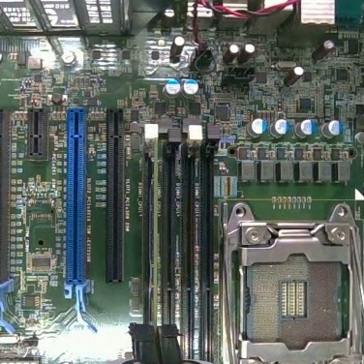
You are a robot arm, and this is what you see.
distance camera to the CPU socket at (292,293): 213 millimetres
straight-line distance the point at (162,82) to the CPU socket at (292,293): 136 millimetres
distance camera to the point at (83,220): 200 millimetres
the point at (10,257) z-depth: 195 millimetres
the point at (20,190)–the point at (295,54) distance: 171 millimetres
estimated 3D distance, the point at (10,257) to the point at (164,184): 93 millimetres
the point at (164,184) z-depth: 209 millimetres
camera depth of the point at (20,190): 198 millimetres
